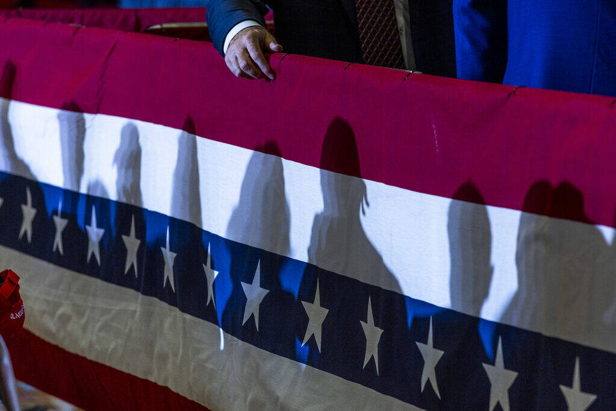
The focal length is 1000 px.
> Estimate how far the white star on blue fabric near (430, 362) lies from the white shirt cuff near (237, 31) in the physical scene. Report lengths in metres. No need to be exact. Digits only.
0.8
